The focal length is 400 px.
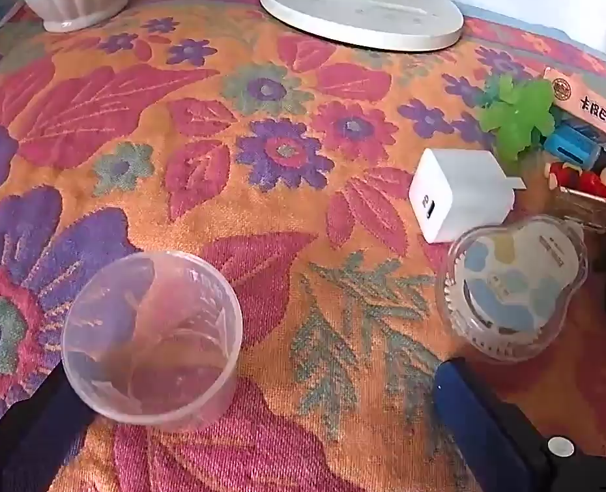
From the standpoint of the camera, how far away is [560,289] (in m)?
0.12

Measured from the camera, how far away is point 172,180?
0.481 ft

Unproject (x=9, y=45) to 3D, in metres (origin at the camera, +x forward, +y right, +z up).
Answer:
(0.217, -0.221, 0.157)

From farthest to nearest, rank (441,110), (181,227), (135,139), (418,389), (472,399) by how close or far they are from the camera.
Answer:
(441,110) > (135,139) > (181,227) > (418,389) > (472,399)

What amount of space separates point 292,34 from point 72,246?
0.606 ft

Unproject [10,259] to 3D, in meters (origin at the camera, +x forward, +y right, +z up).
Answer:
(0.116, -0.105, -0.005)

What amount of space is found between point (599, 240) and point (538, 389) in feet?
0.30

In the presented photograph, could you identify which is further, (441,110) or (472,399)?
(441,110)

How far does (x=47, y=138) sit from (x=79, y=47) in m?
0.10

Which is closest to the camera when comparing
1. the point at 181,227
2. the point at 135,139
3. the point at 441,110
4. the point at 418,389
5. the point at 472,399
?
the point at 472,399

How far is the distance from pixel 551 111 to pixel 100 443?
0.806 feet

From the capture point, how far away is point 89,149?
15.3 centimetres

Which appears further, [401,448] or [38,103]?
[38,103]

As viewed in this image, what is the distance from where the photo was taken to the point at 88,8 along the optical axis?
22.7 centimetres

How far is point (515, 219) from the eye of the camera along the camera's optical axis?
153 mm

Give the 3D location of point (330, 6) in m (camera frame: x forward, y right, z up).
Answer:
(0.233, 0.022, 0.159)

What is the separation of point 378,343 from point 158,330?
6.5 centimetres

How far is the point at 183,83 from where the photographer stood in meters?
0.19

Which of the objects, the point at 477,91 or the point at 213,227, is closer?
the point at 213,227

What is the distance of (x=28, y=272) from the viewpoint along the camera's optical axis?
0.12 meters

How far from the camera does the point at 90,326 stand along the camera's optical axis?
3.32 inches

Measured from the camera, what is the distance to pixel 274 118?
0.575ft

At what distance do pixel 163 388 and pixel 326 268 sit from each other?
0.210 ft
